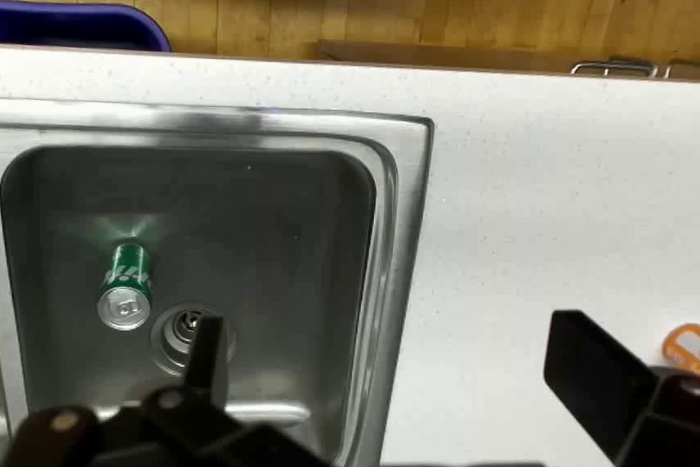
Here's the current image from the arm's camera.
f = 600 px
From this photo, how wide is the can seen at (125, 294)? Roughly is fine.
2 inches.

